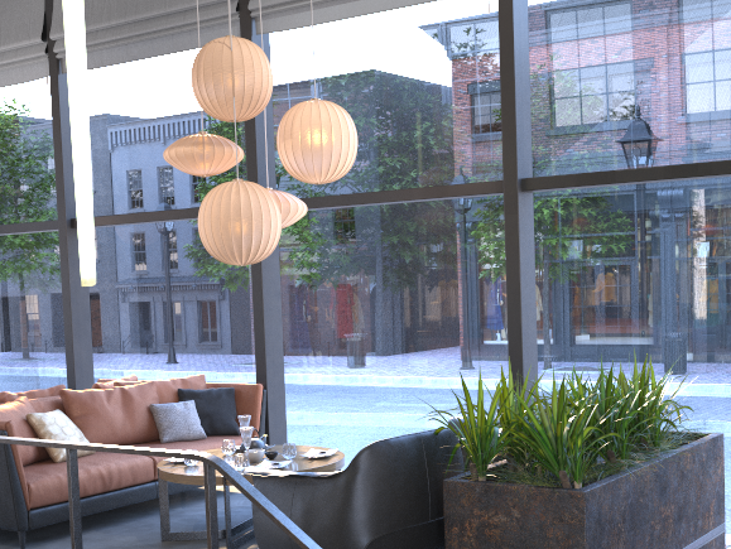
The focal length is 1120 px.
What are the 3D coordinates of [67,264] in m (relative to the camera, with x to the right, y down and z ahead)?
(-2.43, -0.08, 9.23)

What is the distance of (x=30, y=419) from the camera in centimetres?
688

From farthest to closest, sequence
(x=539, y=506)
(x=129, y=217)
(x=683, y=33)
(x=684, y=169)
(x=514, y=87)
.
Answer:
1. (x=683, y=33)
2. (x=129, y=217)
3. (x=514, y=87)
4. (x=684, y=169)
5. (x=539, y=506)

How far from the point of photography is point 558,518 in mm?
4680

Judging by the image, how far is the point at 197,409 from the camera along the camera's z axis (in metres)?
7.82

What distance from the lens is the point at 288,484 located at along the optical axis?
5.14 metres

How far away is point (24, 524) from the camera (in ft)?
20.6

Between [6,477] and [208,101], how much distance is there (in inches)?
94.2

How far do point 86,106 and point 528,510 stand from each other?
2.84 meters

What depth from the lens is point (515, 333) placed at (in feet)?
22.4

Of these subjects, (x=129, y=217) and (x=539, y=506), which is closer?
(x=539, y=506)

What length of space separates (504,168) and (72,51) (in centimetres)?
443

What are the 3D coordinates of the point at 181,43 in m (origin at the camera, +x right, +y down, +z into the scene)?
(-1.36, -1.70, 8.47)

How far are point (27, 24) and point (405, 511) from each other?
6.13 meters

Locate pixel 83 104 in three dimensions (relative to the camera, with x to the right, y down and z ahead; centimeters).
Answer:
(-67, -40, 272)

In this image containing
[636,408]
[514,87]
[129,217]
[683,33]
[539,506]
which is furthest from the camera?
[683,33]

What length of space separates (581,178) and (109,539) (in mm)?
3482

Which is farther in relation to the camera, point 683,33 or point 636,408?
point 683,33

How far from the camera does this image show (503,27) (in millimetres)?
6858

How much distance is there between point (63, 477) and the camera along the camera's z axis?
6.51 m

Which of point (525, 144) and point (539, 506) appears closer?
point (539, 506)

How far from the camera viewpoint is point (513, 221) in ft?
22.4

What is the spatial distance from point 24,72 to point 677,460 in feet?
21.3
